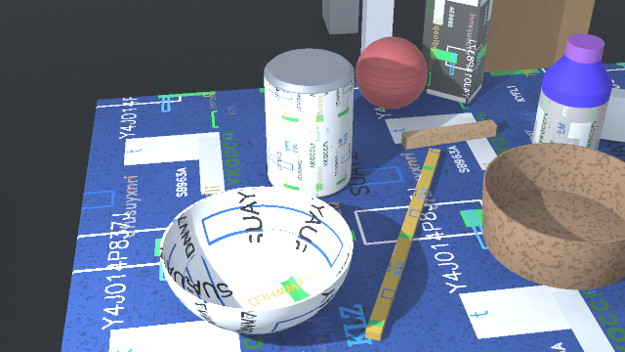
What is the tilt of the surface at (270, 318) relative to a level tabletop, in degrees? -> approx. 79°
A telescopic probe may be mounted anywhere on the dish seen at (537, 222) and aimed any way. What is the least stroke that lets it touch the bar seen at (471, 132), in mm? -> approx. 92mm
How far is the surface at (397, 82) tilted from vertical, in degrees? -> approx. 13°
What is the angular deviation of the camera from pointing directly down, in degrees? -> approx. 55°
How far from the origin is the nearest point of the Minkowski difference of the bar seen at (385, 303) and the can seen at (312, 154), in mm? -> approx. 58mm
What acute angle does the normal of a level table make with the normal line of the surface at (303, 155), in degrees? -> approx. 90°
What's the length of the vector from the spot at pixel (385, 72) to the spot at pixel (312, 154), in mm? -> approx. 153mm
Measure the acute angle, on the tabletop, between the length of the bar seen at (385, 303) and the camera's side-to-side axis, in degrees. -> approx. 73°
